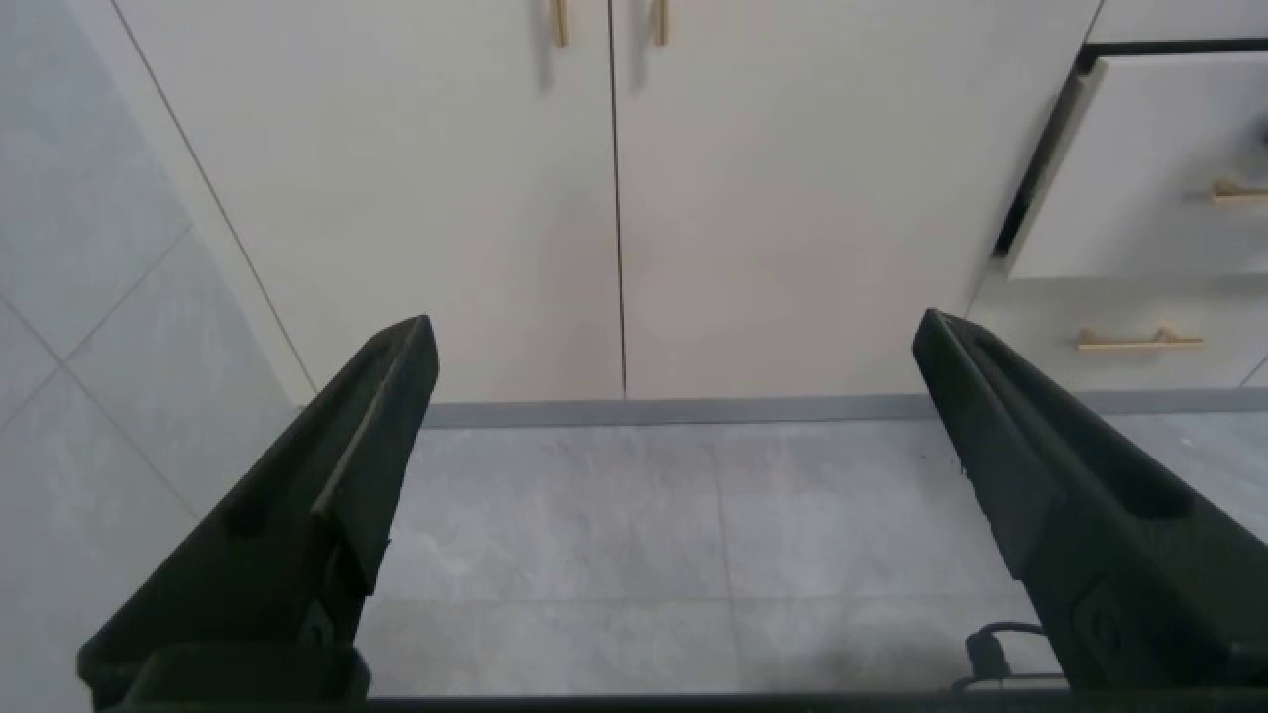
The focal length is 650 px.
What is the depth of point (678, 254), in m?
0.70
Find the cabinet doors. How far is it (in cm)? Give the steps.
Location: (795, 179)
Edge pixels: (621, 199), (1009, 199)
Size in the image = 1009 - 621 = 388 px
Real size: about 39.2 cm
Depth = focal length * real size / size in the image = 650 * 39.2 / 388 = 65.7 cm
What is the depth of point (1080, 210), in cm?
65.5
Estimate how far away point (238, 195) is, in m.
0.64
